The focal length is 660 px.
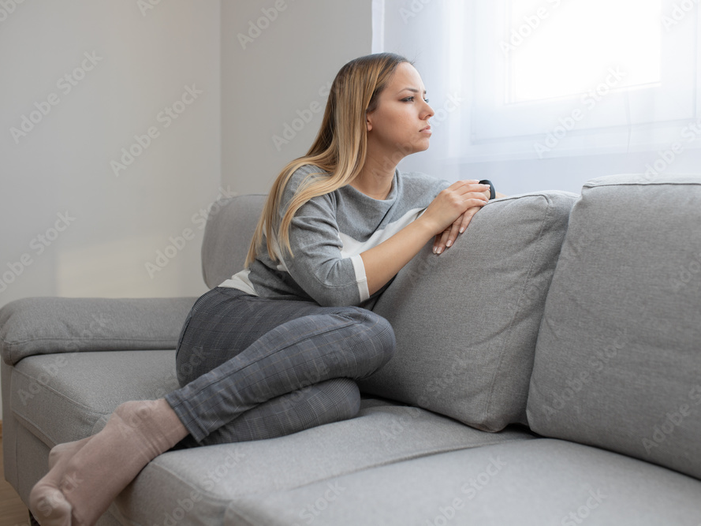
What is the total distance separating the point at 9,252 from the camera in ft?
8.51

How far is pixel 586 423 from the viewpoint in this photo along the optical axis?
101cm

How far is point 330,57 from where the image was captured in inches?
97.1

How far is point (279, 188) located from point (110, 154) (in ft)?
5.41

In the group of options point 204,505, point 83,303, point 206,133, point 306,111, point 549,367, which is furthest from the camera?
point 206,133

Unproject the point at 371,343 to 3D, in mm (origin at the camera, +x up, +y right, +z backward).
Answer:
(-141, 37, -1147)

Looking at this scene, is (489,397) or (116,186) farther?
(116,186)

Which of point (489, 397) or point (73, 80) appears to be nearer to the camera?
point (489, 397)

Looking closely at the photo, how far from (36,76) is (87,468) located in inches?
83.7

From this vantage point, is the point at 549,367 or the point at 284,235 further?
the point at 284,235

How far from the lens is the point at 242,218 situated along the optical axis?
2.17 m

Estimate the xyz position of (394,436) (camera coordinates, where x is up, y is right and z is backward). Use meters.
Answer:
(-0.29, 0.07, -1.08)

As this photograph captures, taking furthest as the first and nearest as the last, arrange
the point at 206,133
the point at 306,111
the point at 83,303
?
the point at 206,133 → the point at 306,111 → the point at 83,303

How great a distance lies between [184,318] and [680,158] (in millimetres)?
1421

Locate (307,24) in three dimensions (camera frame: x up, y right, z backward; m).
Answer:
(0.94, -0.17, -2.59)

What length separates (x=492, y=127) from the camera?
1797mm

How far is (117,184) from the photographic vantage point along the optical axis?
2839 millimetres

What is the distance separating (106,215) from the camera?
9.24 ft

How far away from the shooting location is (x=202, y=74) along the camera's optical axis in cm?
310

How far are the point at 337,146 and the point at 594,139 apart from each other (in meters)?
0.61

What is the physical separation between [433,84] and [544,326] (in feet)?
3.35

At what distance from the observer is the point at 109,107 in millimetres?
2810

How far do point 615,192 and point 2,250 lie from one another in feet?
7.67
